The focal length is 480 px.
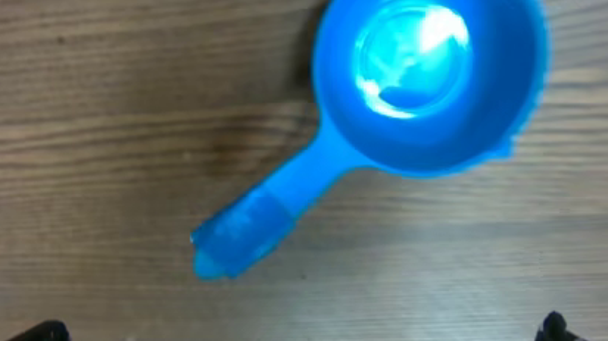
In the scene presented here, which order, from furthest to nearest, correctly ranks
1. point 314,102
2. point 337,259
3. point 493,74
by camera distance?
point 337,259 > point 314,102 > point 493,74

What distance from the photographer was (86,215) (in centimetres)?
25.7

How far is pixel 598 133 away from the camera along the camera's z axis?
228 mm

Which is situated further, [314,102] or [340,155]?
[314,102]

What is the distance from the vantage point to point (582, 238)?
242 millimetres

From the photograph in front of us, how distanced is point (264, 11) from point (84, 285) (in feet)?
0.592

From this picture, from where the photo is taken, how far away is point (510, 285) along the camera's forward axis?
251mm

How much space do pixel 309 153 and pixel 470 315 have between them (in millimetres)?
139

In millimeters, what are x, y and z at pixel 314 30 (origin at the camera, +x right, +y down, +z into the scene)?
(5, -66, 225)

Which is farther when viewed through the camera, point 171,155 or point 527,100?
point 171,155

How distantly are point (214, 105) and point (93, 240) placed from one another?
10.3 centimetres

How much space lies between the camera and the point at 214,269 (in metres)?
0.208

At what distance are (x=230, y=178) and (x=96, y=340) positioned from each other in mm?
131

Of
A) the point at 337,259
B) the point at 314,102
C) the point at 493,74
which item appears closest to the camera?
the point at 493,74

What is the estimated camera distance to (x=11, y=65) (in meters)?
0.240

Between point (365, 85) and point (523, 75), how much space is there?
69mm

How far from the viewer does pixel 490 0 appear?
18.9 centimetres

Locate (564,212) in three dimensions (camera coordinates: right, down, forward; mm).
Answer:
(132, 21, 239)

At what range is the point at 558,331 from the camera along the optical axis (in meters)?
0.089

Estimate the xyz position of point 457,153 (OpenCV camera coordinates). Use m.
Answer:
(0.064, -0.007, 0.198)

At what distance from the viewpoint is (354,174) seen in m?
0.241

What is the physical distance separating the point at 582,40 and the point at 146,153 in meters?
0.217

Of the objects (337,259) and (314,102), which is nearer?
(314,102)
